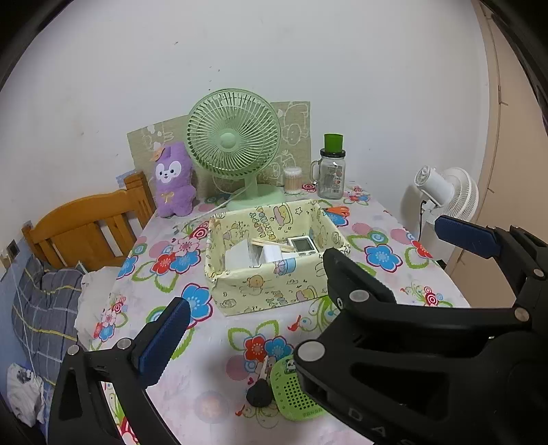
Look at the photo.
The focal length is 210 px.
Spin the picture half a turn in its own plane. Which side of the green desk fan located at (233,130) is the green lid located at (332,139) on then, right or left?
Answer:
Left
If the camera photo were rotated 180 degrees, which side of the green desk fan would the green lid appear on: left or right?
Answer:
Left
